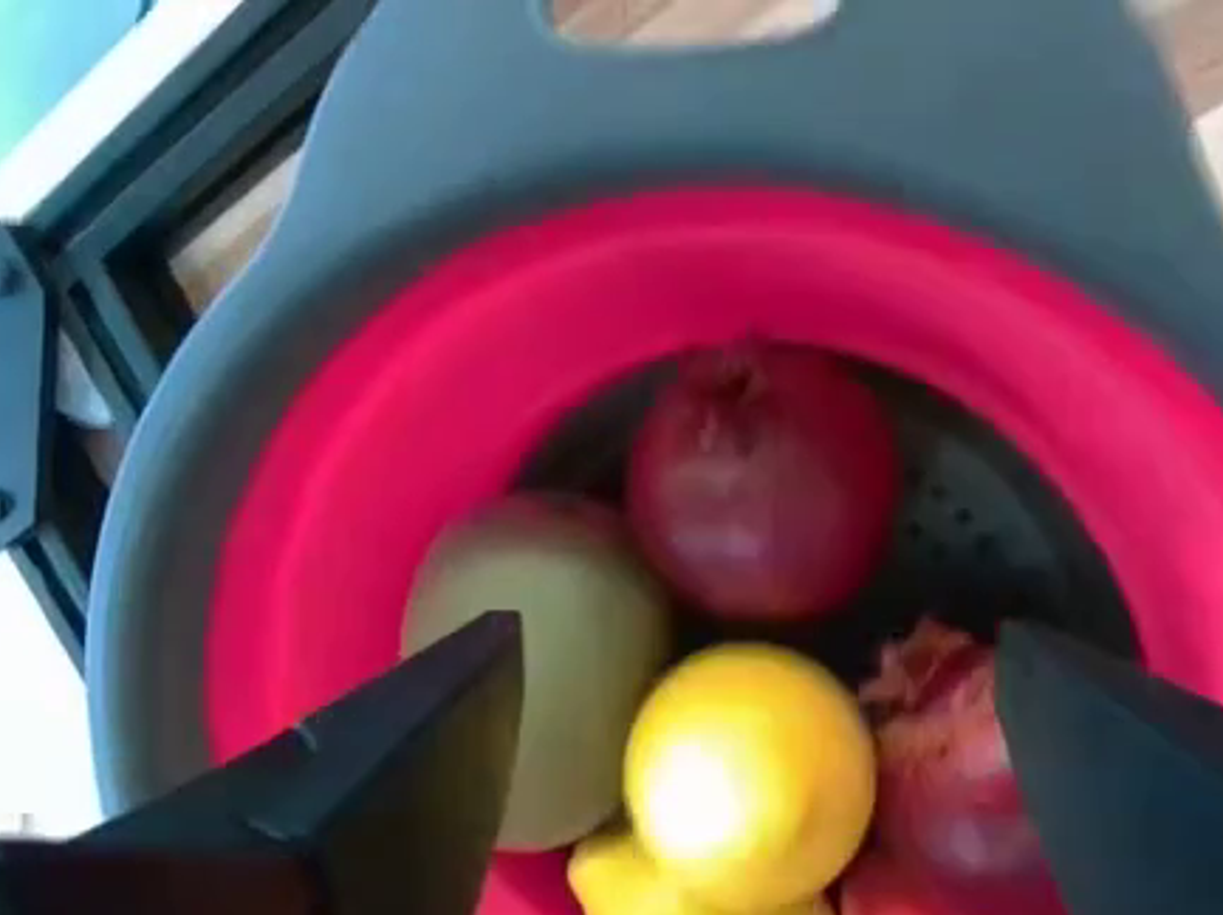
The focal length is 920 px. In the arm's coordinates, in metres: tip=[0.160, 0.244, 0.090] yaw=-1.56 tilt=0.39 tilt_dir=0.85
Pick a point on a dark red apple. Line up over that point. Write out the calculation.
Dark red apple: pixel (758, 484)
Spot straight below the gripper: (822, 608)
Gap right in the picture ≈ -0.009 m
Gap up in the picture ≈ 0.021 m
Picture right, in the arm's axes = (cos(yaw), sin(yaw)) = (cos(-1.56), sin(-1.56)) = (0.011, -1.000)
Picture up, in the arm's axes = (-sin(yaw), cos(yaw)) = (1.000, 0.011)
Move = gap right × picture right + gap up × picture up = -0.009 × (0.011, -1.000) + 0.021 × (1.000, 0.011) = (0.021, 0.009) m
New position = tip + move = (0.160, 0.244) + (0.021, 0.009) = (0.181, 0.253) m
Distance to move = √(0.021² + 0.009²) = 0.023 m
Lined up before moving (within 0.02 m)? 0.023 ≥ 0.02, so no
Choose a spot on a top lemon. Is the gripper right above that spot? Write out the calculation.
Top lemon: pixel (749, 778)
Spot straight below the gripper: (822, 608)
Gap right in the picture ≈ -0.008 m
Gap up in the picture ≈ -0.023 m
Picture right, in the arm's axes = (cos(yaw), sin(yaw)) = (cos(-1.56), sin(-1.56)) = (0.011, -1.000)
Picture up, in the arm's axes = (-sin(yaw), cos(yaw)) = (1.000, 0.011)
Move = gap right × picture right + gap up × picture up = -0.008 × (0.011, -1.000) + (-0.023) × (1.000, 0.011) = (-0.023, 0.008) m
New position = tip + move = (0.160, 0.244) + (-0.023, 0.008) = (0.137, 0.252) m
Distance to move = √((-0.023)² + 0.008²) = 0.024 m
Lined up (within 0.02 m)? 0.024 ≥ 0.02, so no
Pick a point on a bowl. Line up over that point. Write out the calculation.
Bowl: pixel (283, 509)
Spot straight below the gripper: (822, 608)
Gap right in the picture ≈ -0.090 m
Gap up in the picture ≈ 0.016 m
Picture right, in the arm's axes = (cos(yaw), sin(yaw)) = (cos(-1.56), sin(-1.56)) = (0.011, -1.000)
Picture up, in the arm's axes = (-sin(yaw), cos(yaw)) = (1.000, 0.011)
Move = gap right × picture right + gap up × picture up = -0.090 × (0.011, -1.000) + 0.016 × (1.000, 0.011) = (0.015, 0.090) m
New position = tip + move = (0.160, 0.244) + (0.015, 0.090) = (0.175, 0.334) m
Distance to move = √(0.015² + 0.090²) = 0.091 m
Lined up before moving (within 0.02 m)? 0.091 ≥ 0.02, so no
